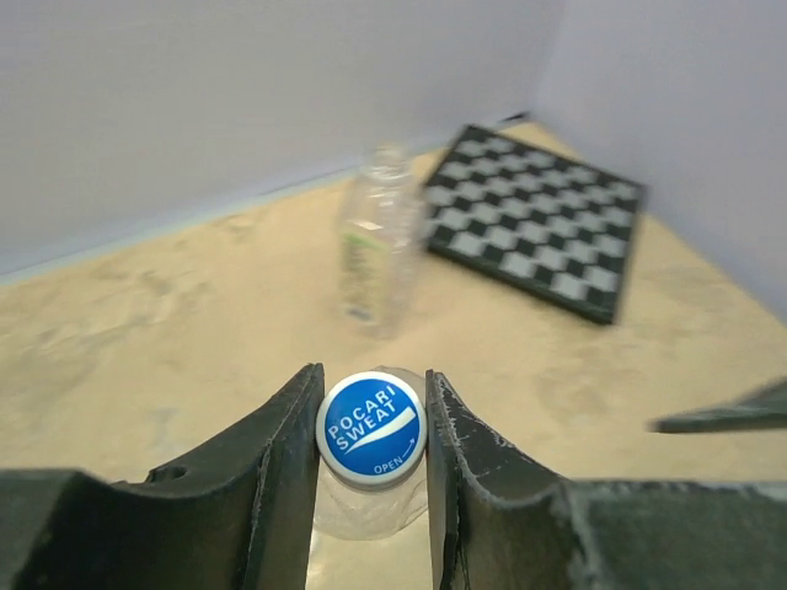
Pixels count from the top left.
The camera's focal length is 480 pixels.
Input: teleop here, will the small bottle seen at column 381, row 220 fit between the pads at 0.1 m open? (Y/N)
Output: Y
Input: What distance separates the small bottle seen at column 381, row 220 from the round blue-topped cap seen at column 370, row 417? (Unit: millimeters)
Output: 328 mm
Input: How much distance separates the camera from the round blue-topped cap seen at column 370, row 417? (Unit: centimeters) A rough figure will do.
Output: 12 cm
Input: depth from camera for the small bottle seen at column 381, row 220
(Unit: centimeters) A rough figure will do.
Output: 43 cm
